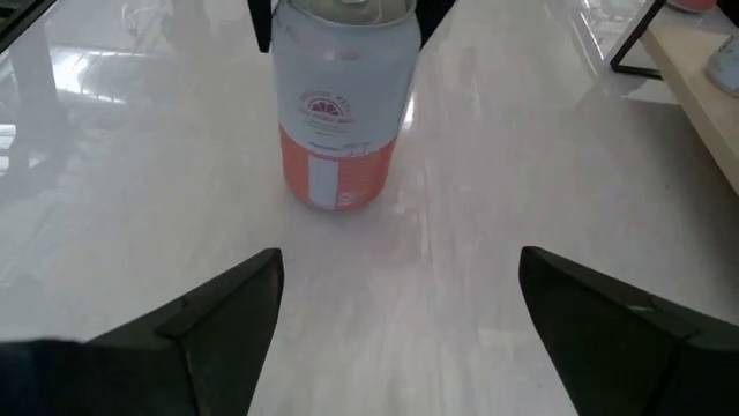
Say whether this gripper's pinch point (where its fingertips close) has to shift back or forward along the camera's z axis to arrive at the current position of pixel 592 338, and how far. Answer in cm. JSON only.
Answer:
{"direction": "back", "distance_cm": 3.1}

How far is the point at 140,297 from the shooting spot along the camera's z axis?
19.0cm

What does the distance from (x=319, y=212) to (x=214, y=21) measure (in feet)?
0.736

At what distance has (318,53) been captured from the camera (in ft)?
0.482

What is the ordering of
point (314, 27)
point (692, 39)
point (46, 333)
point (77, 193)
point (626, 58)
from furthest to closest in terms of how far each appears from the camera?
point (626, 58) → point (692, 39) → point (77, 193) → point (46, 333) → point (314, 27)

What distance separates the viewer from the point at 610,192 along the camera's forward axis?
26.9 centimetres

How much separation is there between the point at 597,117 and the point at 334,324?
28.3 cm

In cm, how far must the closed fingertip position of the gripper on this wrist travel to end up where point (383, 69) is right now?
8.8

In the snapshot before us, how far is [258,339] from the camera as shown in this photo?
0.086 meters

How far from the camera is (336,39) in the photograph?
5.69 inches

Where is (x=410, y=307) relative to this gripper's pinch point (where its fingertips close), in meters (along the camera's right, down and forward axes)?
(0.013, 0.036, 0.094)

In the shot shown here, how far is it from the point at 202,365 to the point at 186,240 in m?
0.165

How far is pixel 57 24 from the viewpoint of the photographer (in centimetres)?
30.4

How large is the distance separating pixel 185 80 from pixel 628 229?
0.338m

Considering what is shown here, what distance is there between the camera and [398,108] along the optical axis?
18.3 centimetres

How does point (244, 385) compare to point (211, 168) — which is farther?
point (211, 168)

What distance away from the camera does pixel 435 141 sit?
27.8 cm

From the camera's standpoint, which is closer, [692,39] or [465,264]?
[465,264]

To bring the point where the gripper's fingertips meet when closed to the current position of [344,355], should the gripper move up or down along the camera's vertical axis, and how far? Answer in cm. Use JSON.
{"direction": "down", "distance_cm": 5.5}

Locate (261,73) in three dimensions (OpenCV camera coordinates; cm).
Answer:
(-8.5, -10.8, 29.9)

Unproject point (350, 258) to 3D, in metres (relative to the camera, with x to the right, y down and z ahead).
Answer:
(-0.010, 0.029, 0.216)

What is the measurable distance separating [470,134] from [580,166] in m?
0.086

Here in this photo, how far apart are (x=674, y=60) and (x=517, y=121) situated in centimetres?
13.4

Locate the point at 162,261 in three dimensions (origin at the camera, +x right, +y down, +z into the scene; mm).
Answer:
(-112, 29, 202)

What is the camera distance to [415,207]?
242 mm

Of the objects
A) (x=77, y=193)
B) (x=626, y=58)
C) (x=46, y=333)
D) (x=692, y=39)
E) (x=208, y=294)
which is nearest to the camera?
(x=208, y=294)

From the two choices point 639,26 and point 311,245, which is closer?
point 311,245
